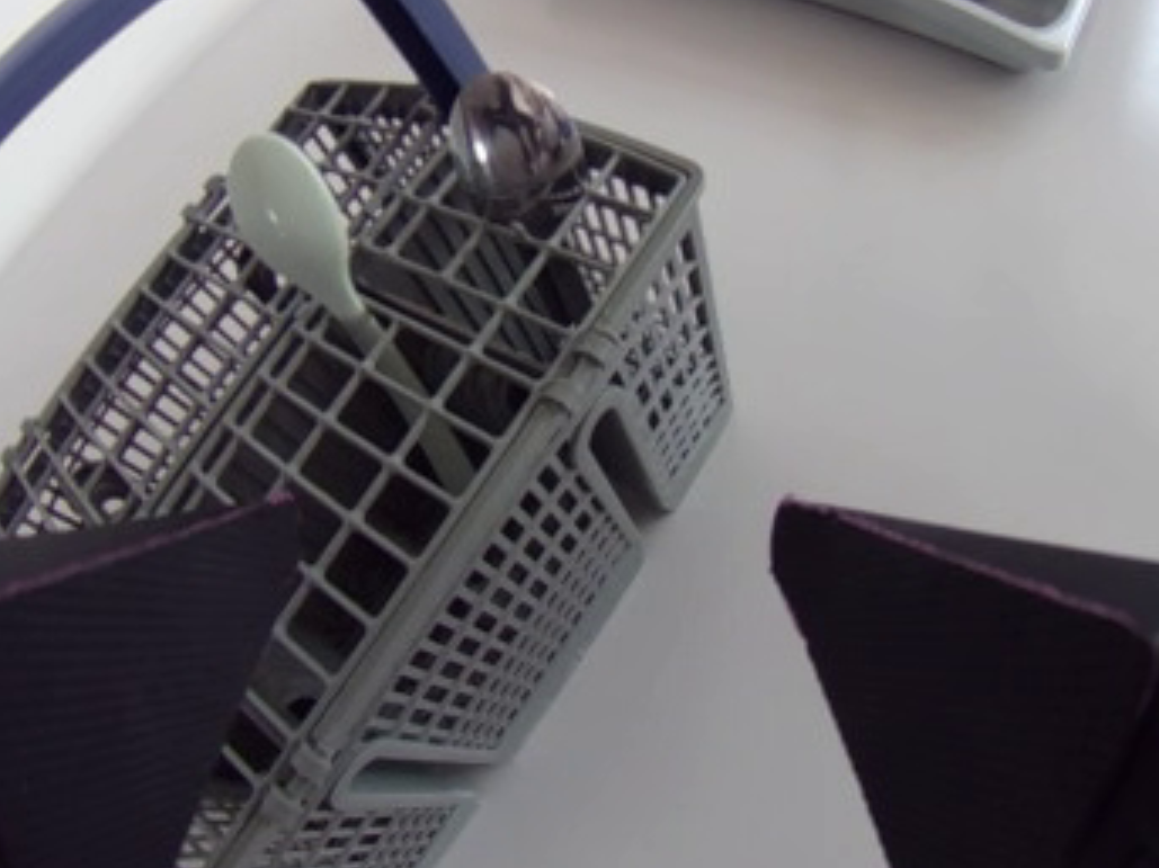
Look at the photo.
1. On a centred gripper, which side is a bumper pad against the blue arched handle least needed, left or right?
right
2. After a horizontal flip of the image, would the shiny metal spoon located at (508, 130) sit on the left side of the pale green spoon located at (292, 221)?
yes
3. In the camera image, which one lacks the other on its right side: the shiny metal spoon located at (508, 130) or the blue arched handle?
the shiny metal spoon
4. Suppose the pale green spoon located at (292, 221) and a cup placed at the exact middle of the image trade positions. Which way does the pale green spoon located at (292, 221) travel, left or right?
right
